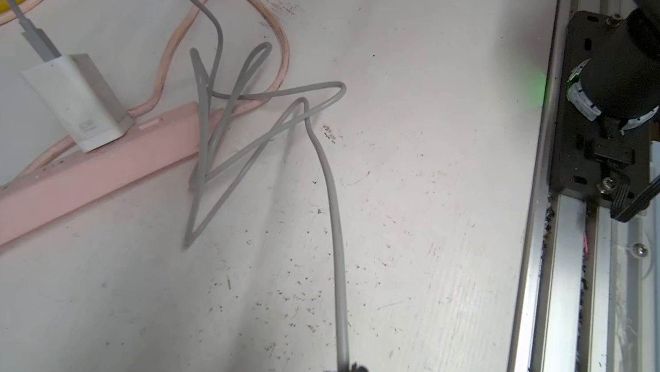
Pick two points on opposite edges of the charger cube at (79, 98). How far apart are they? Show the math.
Real size ≈ 4.1 cm
Opposite edges: (55, 115), (105, 81)
Size in pixels = sqrt((105 - 55)^2 + (115 - 81)^2) = 60 px
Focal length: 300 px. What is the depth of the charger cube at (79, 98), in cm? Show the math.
Distance = focal length * real size / size in pixels = 300 * 4.1 / 60 = 20.5 cm
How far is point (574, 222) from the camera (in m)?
0.239
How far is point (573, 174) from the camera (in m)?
0.241
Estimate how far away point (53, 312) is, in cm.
22.1
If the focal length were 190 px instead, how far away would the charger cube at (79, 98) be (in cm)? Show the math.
Distance = focal length * real size / size in pixels = 190 * 4.1 / 60 = 13.0 cm
